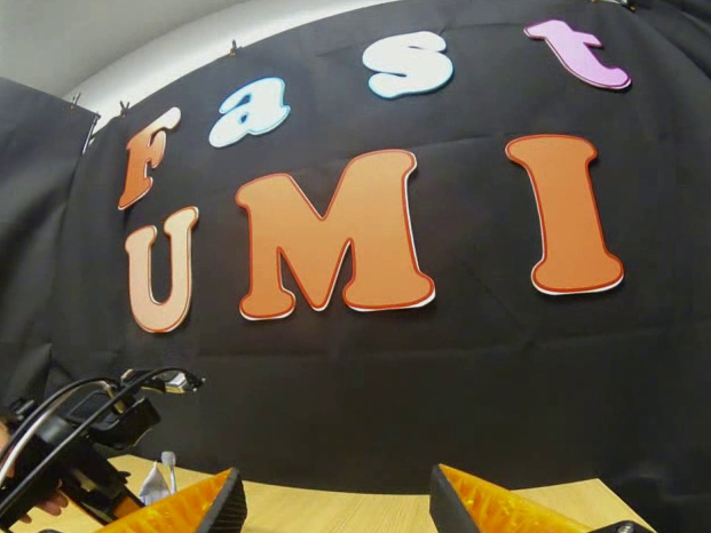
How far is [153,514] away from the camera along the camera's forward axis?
3.24 inches

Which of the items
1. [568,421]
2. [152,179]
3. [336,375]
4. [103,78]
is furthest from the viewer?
[103,78]

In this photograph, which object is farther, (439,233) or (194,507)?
(439,233)

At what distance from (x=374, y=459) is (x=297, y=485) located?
0.608 feet

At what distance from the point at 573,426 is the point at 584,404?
4.3 centimetres

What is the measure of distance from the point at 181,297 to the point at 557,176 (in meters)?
0.772

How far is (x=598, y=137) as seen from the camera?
477 millimetres

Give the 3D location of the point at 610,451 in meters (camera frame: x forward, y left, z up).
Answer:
(0.403, -0.417, -0.307)

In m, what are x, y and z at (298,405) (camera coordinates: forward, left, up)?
(0.604, 0.101, -0.279)

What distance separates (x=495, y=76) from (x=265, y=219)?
541 millimetres

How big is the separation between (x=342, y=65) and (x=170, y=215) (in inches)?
21.97

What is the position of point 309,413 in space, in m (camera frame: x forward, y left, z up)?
(0.594, 0.079, -0.292)

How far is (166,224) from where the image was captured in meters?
0.791

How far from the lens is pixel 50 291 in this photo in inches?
33.11

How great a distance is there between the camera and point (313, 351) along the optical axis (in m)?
0.607

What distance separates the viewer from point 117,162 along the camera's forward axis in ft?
3.094

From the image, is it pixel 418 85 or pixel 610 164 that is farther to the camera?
pixel 418 85

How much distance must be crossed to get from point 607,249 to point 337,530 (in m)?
0.623

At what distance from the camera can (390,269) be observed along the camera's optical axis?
576 millimetres

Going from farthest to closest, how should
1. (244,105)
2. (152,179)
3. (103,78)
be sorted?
(103,78) → (152,179) → (244,105)

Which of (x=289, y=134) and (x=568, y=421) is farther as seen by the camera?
(x=289, y=134)

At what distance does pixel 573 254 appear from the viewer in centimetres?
47.4

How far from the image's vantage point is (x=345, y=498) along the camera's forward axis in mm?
525
